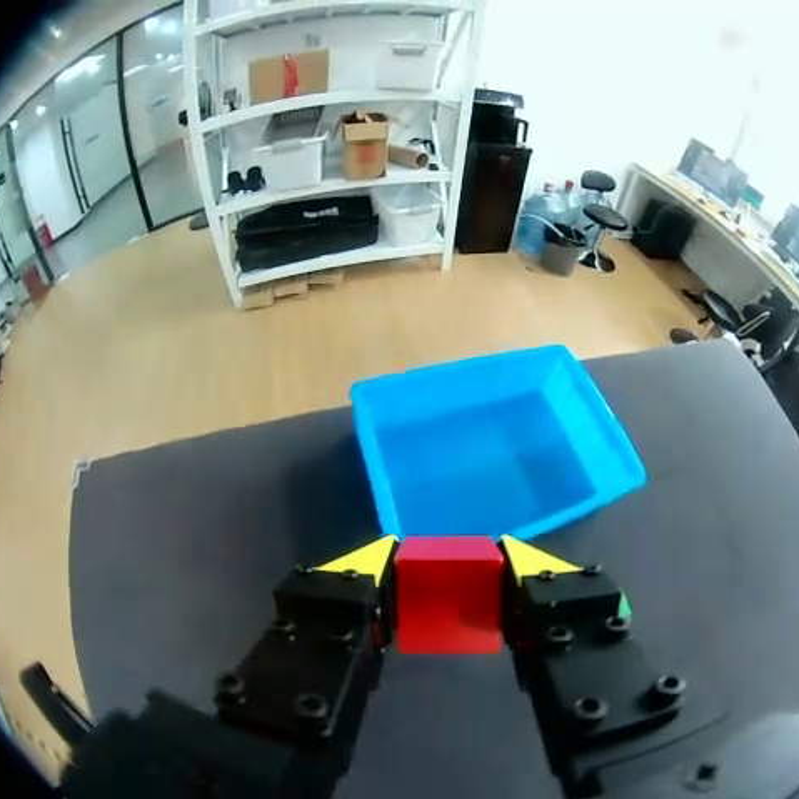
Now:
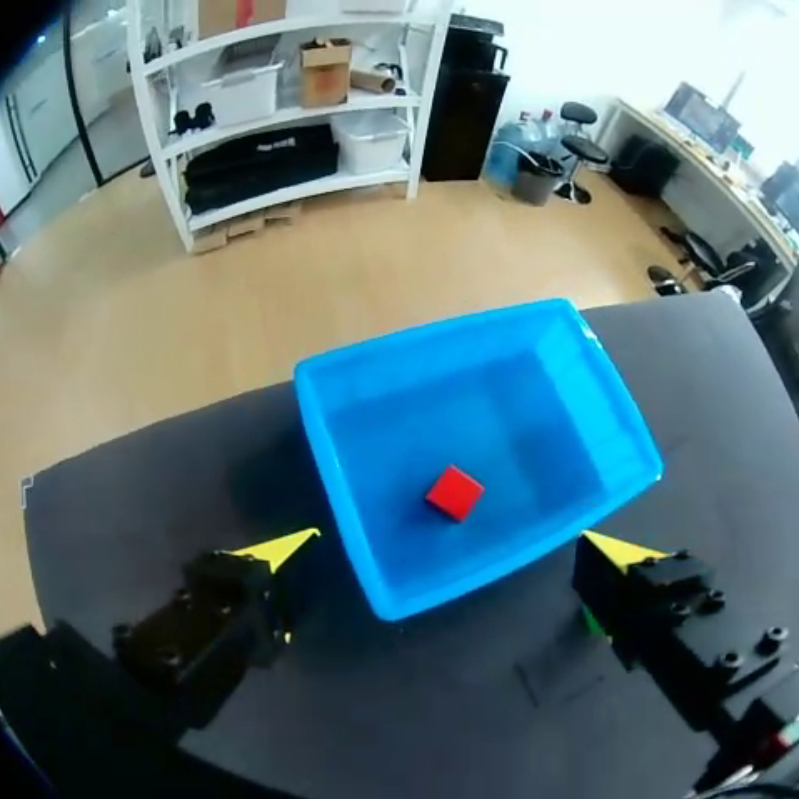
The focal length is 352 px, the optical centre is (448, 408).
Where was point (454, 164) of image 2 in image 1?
[485, 237]
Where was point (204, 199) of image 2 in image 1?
[253, 258]
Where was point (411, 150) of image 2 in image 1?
[444, 224]
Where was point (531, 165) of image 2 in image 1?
[556, 236]
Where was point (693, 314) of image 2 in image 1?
[694, 358]
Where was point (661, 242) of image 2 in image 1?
[682, 304]
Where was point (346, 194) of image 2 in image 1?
[385, 264]
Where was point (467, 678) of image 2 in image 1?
[474, 659]
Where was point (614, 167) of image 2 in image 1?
[635, 233]
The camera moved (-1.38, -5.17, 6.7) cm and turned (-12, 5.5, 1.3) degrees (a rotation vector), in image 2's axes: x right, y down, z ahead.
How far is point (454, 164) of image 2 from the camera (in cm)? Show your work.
Match in image 1: (485, 237)
Lens distortion: too large to triangulate
Depth by eye ≈ 154.4 cm
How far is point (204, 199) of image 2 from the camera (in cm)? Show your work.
Match in image 1: (253, 258)
Lens distortion: too large to triangulate
Depth by eye ≈ 102.1 cm
